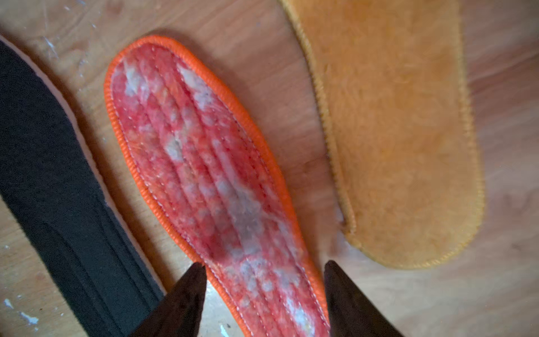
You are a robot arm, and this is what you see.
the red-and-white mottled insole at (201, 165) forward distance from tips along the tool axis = 0.025 m.
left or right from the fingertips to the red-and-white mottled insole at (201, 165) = Left.
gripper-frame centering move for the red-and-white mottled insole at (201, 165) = Left 0.033 m, then up 0.043 m.
